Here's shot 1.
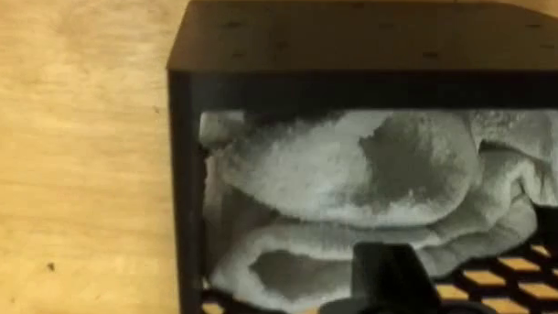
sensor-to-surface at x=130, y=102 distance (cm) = 29.7
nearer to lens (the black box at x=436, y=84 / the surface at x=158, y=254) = black box at x=436, y=84
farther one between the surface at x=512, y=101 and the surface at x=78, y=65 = surface at x=78, y=65
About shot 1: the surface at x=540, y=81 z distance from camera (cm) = 17.3
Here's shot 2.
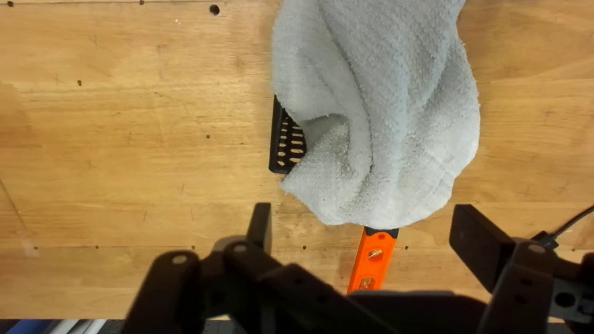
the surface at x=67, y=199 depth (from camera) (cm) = 44.0
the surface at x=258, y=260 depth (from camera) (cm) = 10.9
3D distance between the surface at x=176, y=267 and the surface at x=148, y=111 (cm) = 32.1
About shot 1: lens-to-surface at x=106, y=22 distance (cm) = 28.5
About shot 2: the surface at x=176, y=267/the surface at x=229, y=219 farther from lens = surface at x=229, y=219
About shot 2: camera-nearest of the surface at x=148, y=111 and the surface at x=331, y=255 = surface at x=148, y=111
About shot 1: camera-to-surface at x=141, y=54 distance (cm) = 29.1
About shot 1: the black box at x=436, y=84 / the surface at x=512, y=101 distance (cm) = 2.1
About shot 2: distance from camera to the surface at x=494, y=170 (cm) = 40.8
